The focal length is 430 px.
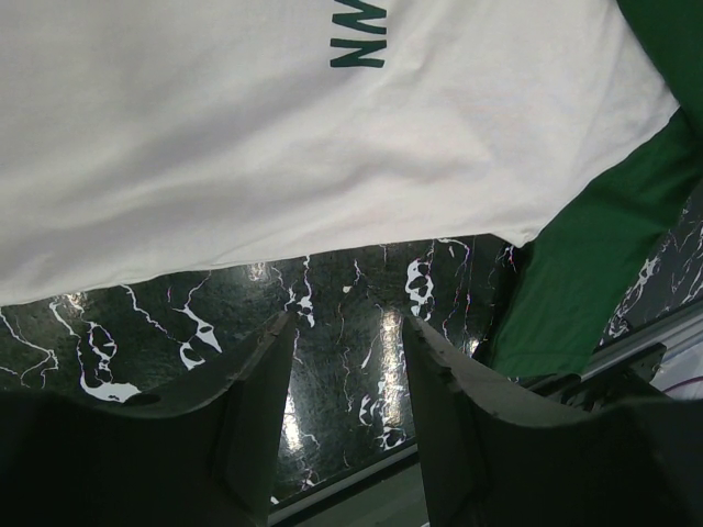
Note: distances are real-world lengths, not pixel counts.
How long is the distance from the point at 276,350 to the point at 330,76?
166 mm

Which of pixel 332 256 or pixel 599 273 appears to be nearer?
pixel 332 256

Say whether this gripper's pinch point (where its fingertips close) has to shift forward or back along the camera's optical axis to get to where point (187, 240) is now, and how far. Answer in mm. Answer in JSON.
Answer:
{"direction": "forward", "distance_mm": 81}

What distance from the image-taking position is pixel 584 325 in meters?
0.475

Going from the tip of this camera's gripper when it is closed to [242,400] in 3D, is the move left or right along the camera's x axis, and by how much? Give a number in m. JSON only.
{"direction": "left", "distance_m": 0.020}

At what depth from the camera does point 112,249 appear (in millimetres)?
215

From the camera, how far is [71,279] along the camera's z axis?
0.214 meters

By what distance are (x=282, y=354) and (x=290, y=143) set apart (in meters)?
0.139

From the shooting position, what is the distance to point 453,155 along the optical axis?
0.283 m

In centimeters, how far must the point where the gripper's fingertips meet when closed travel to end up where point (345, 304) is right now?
16.0

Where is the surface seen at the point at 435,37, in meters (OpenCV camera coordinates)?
(0.047, -0.132, 0.244)

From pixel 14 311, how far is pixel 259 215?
13.1 cm

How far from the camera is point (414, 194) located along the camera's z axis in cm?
28.2

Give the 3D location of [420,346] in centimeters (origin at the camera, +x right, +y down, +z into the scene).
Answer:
(1.9, 2.2, 11.9)

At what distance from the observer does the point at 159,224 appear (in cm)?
22.1

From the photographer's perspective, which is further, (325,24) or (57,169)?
(325,24)

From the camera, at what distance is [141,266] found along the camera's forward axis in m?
0.225

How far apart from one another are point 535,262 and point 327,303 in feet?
0.631

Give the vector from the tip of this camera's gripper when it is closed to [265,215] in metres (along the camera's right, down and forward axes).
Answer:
(-0.048, -0.049, 0.093)

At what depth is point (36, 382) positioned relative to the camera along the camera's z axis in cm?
23.2

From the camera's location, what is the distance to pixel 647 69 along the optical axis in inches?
13.28

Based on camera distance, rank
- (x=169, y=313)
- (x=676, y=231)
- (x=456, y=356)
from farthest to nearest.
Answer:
(x=676, y=231)
(x=169, y=313)
(x=456, y=356)

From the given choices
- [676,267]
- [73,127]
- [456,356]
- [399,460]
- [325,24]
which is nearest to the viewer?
[456,356]

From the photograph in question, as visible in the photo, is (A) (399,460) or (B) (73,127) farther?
(A) (399,460)

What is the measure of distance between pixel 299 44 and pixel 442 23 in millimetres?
87

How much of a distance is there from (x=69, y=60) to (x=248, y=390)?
17.5 centimetres

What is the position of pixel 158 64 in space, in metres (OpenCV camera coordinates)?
(-0.088, -0.092, 0.192)
